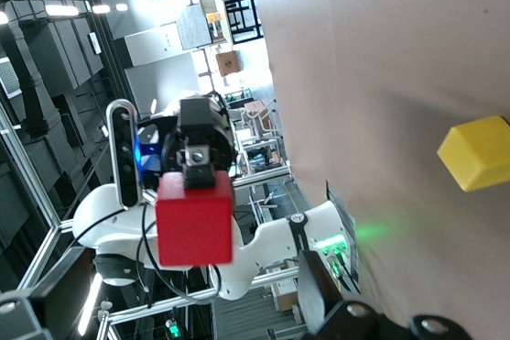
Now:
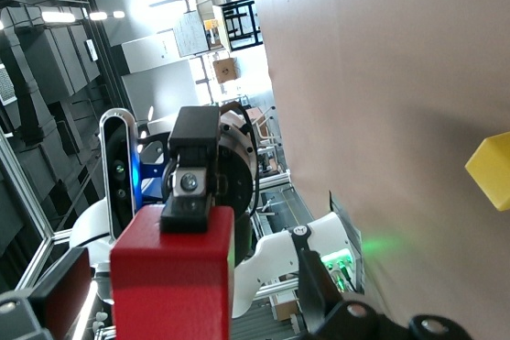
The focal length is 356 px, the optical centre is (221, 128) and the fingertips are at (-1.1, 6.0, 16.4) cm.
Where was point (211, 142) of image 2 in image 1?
[209, 125]
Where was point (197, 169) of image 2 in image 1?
[201, 146]
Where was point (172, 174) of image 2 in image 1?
[183, 150]
